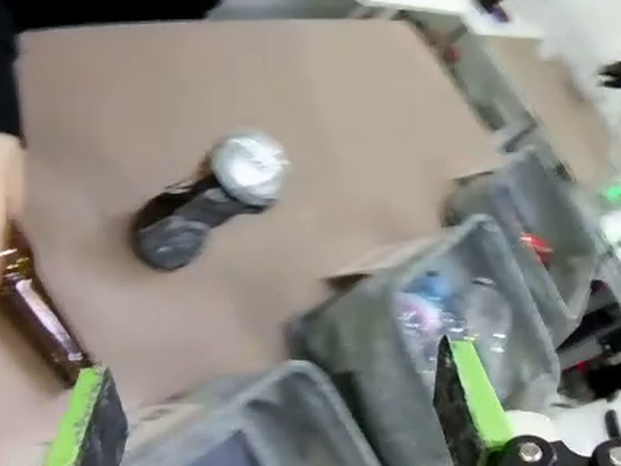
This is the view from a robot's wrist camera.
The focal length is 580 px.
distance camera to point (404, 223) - 70.9 centimeters.
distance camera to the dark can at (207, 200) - 38.1 centimeters.
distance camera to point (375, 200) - 69.0 centimeters.
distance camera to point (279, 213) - 56.8 centimeters.
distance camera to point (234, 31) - 67.3 centimeters.
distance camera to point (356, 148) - 71.6 centimeters.
